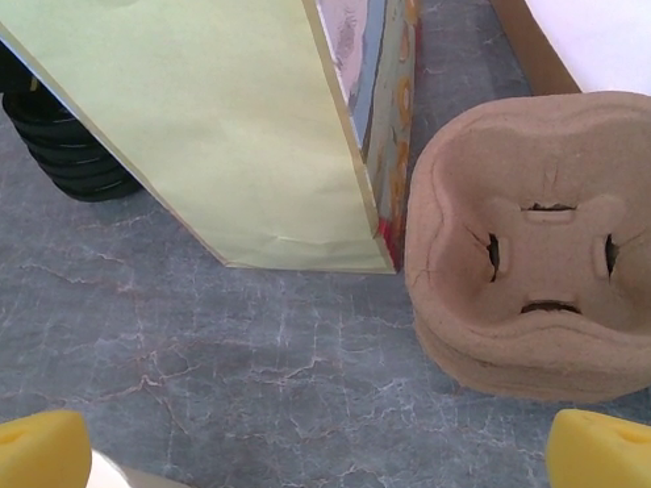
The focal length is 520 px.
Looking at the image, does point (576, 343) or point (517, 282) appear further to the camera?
point (517, 282)

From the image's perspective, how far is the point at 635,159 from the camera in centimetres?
19.5

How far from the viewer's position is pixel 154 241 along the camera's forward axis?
35.2 centimetres

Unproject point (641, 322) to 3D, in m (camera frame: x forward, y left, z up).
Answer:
(0.178, -0.109, -0.027)

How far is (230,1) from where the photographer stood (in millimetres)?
143

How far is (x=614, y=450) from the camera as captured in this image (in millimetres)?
75

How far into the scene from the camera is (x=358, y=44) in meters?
0.17

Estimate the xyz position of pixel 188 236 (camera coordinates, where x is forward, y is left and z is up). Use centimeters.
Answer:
(34.7, 9.3, 0.5)

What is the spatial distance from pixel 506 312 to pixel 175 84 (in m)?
0.16

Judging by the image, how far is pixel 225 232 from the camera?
27.2cm

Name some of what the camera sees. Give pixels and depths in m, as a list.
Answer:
- tall pale yellow-green paper bag [179, 74]: 0.175 m
- moulded brown pulp cup carrier [560, 271]: 0.212 m

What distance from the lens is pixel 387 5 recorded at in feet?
0.73

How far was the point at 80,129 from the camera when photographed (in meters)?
0.31

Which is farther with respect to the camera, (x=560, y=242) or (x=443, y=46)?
(x=443, y=46)

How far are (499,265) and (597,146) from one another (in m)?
0.06

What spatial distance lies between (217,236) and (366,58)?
0.446ft

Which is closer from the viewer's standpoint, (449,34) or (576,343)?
(576,343)

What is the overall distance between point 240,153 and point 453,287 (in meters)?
0.10
